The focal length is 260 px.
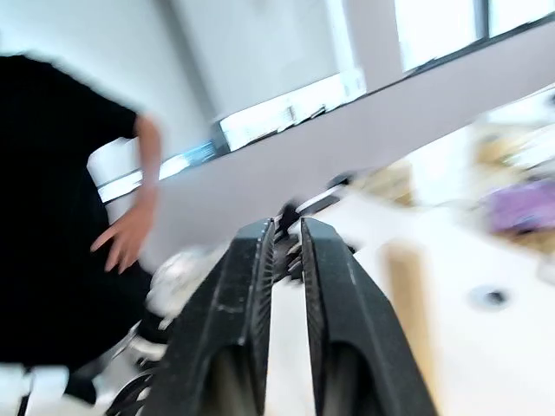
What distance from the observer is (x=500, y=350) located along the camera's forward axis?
0.350m

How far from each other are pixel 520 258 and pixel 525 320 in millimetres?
143

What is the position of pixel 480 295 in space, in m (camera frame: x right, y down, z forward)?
(0.323, 0.132, 0.434)

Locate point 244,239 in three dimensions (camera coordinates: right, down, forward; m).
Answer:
(-0.012, 0.007, 0.077)

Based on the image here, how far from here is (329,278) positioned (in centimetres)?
6.4

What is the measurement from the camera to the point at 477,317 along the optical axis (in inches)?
15.90

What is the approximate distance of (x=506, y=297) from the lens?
41.3 cm

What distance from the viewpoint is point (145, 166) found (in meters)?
0.718

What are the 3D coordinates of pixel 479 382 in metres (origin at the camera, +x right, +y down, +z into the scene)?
(0.244, 0.210, 0.327)

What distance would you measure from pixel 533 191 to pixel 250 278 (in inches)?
27.45

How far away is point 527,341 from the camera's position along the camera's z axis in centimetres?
34.5

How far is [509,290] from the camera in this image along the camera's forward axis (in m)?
0.421

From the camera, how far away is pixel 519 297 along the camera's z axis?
40.5cm

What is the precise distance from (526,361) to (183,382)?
1.480 ft

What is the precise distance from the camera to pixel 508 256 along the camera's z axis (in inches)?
18.94
